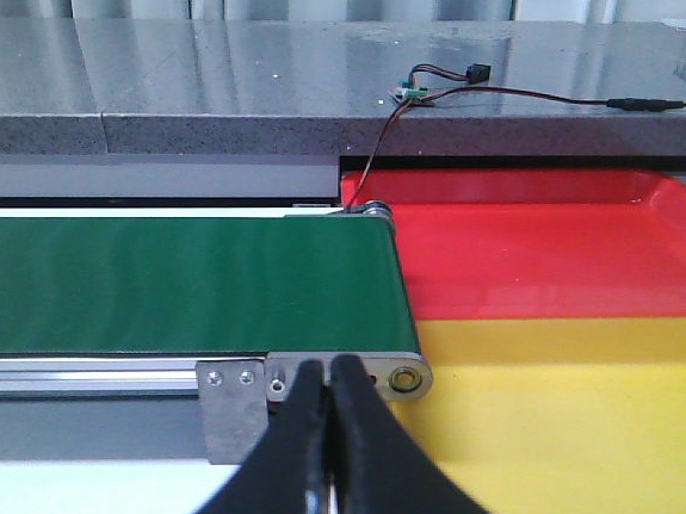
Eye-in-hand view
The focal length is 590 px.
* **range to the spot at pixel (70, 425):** 0.337 metres
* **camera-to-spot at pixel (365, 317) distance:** 0.313 metres
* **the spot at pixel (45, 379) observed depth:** 0.283 metres
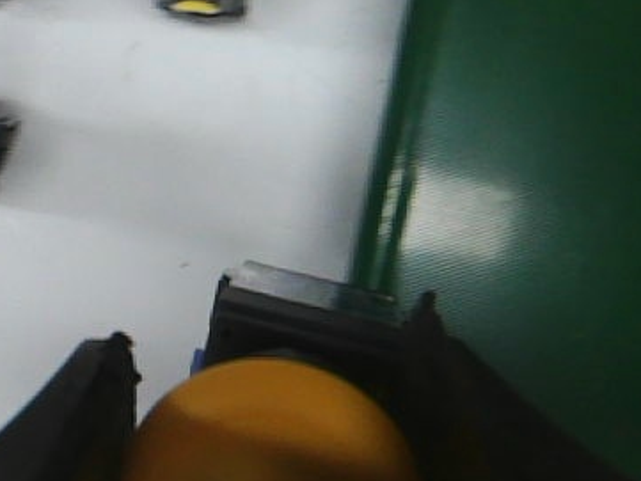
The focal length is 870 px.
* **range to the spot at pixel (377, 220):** 0.226 metres
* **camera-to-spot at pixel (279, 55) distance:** 0.286 metres
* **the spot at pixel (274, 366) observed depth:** 0.113 metres
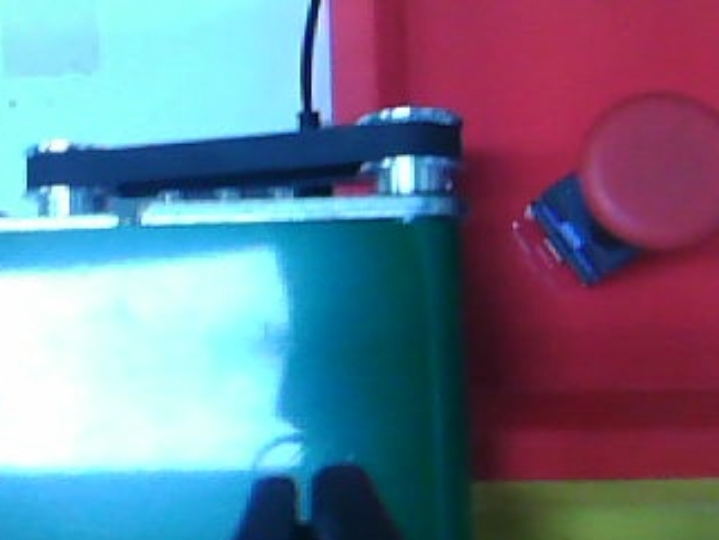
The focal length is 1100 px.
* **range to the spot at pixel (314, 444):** 0.263 metres
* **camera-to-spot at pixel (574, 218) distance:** 0.299 metres
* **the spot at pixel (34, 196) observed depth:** 0.294 metres
